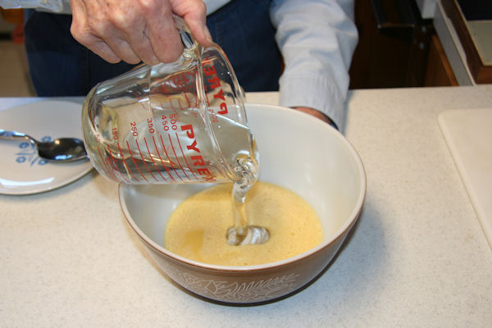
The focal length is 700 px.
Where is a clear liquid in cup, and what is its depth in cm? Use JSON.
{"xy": [179, 155], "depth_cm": 64.2}
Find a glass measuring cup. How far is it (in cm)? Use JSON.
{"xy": [172, 122], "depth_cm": 63.9}
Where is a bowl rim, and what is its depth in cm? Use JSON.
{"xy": [273, 263], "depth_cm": 59.2}
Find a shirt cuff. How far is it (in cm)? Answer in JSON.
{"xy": [313, 95], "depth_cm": 84.8}
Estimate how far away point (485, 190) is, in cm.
77.3
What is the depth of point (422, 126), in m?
0.876
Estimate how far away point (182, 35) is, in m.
0.666
